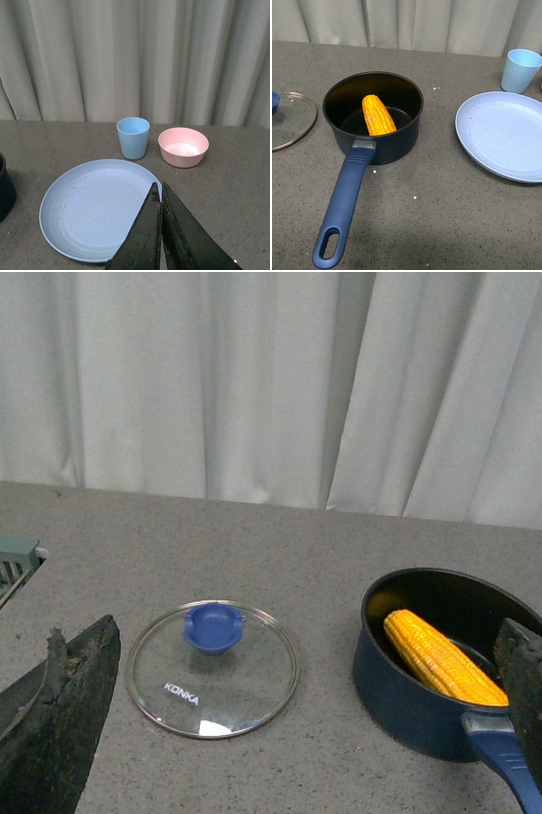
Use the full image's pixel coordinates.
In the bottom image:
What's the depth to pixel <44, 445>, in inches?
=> It's roughly 28.1 inches from the lens.
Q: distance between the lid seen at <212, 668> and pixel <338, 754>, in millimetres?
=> The distance is about 143 millimetres.
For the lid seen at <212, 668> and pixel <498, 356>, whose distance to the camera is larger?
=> Pixel <498, 356>, by depth.
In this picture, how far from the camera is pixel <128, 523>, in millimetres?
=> 663 millimetres, roughly.
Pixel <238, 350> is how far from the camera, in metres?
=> Maybe 0.617 metres.
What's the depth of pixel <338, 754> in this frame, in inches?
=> About 14.9 inches.
